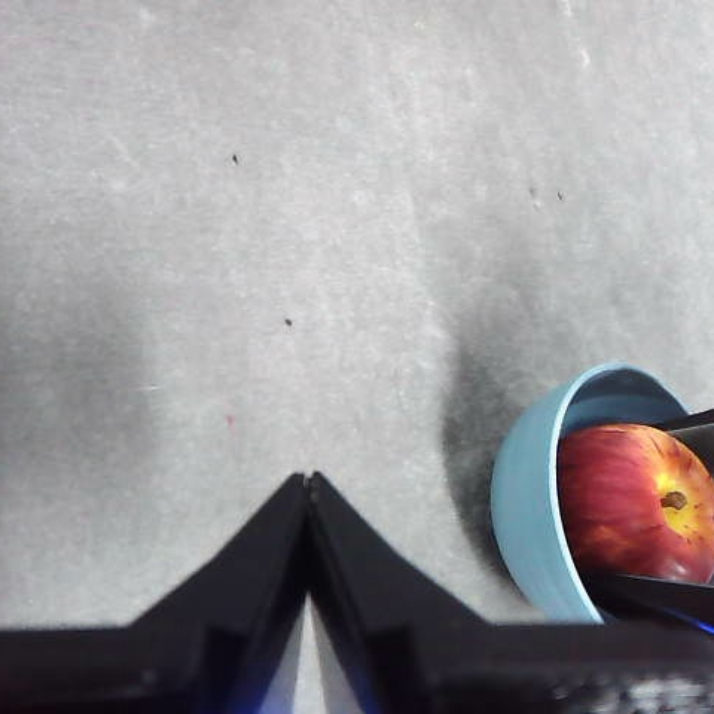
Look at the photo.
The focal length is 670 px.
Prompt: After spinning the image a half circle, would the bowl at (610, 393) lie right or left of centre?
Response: left

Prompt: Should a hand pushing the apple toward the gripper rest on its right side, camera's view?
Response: yes

